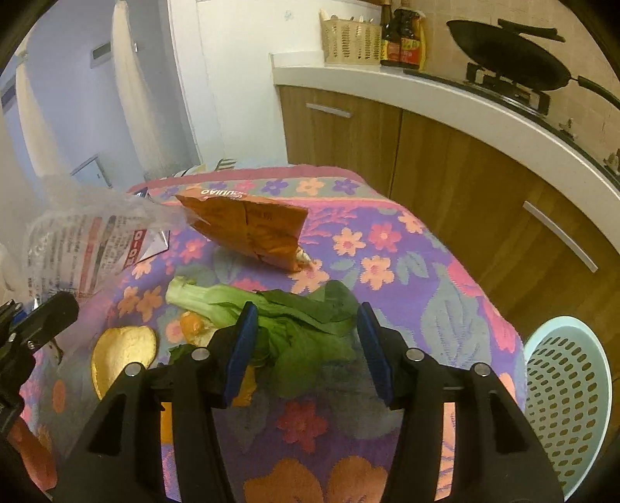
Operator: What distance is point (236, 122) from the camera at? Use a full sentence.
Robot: The camera is separated from point (236, 122) by 0.540 meters.
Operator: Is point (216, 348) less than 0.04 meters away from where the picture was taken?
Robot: No
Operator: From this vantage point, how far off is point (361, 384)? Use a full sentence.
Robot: The z-distance from the camera to point (361, 384) is 0.116 meters.
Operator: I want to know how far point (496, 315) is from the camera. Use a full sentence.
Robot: From the viewpoint of this photo, point (496, 315) is 0.136 meters away.
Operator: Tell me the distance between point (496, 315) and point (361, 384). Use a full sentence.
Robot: The distance separating point (496, 315) and point (361, 384) is roughly 0.119 meters.
